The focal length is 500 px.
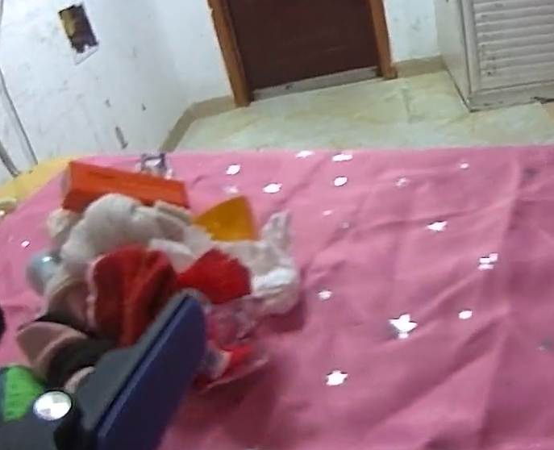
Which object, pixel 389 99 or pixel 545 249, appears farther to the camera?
pixel 389 99

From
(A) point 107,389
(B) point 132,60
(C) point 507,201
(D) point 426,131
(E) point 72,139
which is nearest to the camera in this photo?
(A) point 107,389

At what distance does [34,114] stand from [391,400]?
1601 mm

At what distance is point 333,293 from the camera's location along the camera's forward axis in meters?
0.26

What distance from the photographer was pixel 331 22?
2428 mm

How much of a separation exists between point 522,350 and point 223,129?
2.42 meters

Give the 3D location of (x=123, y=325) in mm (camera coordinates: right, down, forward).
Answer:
(-80, 52, 244)

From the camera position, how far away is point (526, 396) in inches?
6.61

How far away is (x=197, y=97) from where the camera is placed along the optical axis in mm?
2739

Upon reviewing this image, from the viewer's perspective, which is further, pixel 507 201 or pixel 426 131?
pixel 426 131

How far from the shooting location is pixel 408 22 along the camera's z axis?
2340 millimetres

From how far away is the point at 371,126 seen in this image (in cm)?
210.0

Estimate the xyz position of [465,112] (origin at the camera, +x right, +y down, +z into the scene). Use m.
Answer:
(0.800, -0.481, 1.978)

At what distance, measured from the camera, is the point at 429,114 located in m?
2.06

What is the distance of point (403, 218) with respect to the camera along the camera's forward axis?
11.34 inches

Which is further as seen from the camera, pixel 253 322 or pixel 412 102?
pixel 412 102

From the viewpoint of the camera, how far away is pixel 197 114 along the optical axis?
2.76m

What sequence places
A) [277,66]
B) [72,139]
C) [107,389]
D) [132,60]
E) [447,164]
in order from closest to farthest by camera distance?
[107,389] → [447,164] → [72,139] → [132,60] → [277,66]

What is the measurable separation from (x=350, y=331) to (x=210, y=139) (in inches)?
90.74

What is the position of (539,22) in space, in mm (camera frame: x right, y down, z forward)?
(1036, -817, 1679)

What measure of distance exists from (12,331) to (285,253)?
0.667 feet

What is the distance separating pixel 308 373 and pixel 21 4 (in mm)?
1673

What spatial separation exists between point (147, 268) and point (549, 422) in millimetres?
185
